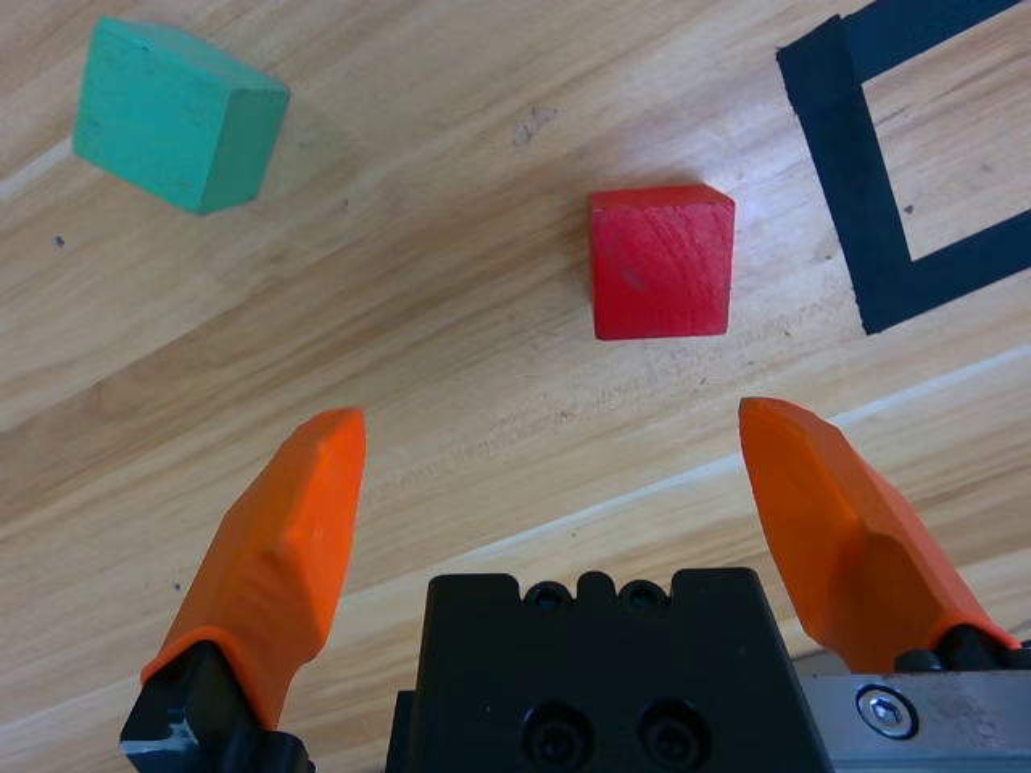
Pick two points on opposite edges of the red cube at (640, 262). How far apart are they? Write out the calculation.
Actual span ~ 4.1 cm
Edge pixels: (590, 265), (731, 259)
Span in the image = sqrt((731 - 590)**2 + (265 - 259)**2) = 141 px
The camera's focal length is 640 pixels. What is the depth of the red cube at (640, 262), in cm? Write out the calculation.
Distance = focal length * actual span / span in the image = 640 * 4.1 / 141 = 18.6 cm
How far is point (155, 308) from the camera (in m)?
0.25
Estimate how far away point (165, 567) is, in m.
0.30
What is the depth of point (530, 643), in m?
0.07
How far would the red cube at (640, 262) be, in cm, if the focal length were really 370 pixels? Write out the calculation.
Distance = focal length * actual span / span in the image = 370 * 4.1 / 141 = 10.8 cm
